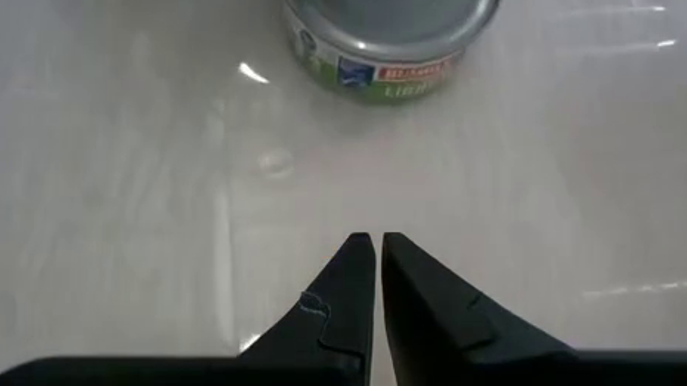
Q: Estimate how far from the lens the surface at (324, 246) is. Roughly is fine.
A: roughly 18cm
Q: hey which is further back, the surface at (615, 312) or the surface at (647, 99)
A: the surface at (647, 99)
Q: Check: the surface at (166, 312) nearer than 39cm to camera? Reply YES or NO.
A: YES
